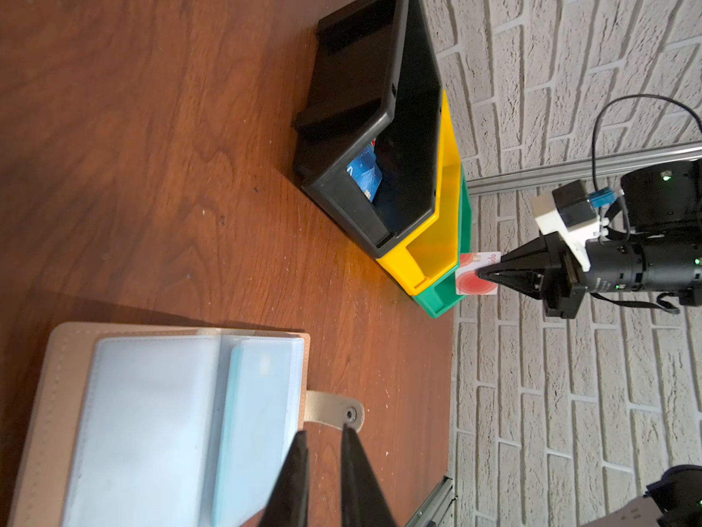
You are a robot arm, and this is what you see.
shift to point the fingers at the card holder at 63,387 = Left 98 mm / up 3 mm
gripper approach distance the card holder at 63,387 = 16 mm
